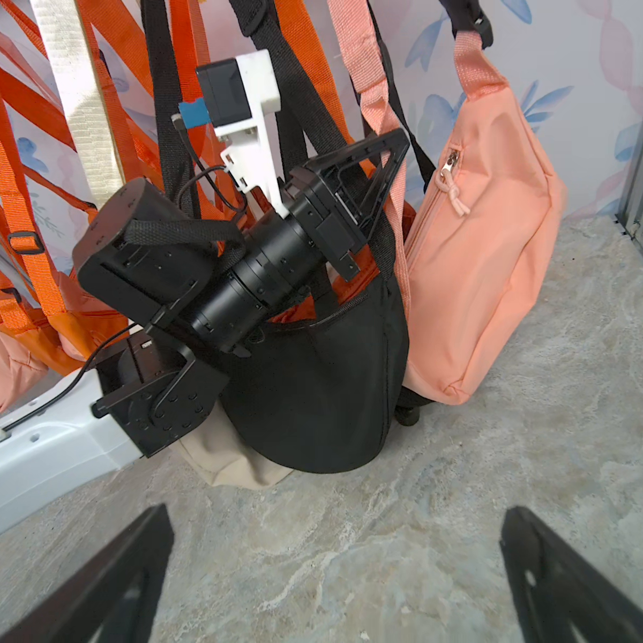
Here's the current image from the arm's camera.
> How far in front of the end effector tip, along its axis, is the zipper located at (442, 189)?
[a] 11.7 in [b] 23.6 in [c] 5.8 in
a
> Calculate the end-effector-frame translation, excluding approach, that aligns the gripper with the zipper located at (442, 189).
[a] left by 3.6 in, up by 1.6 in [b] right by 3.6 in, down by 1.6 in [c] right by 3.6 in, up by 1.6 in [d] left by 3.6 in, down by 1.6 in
c
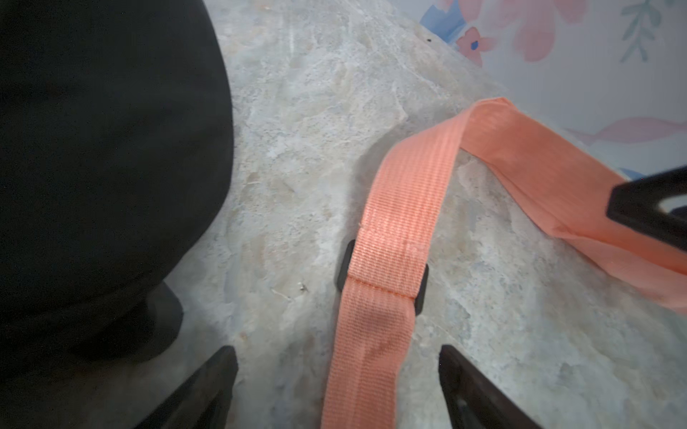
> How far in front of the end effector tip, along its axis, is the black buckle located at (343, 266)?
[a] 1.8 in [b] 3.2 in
a
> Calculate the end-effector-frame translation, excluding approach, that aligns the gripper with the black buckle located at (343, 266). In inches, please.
Right by 0.1 in, up by 0.2 in.
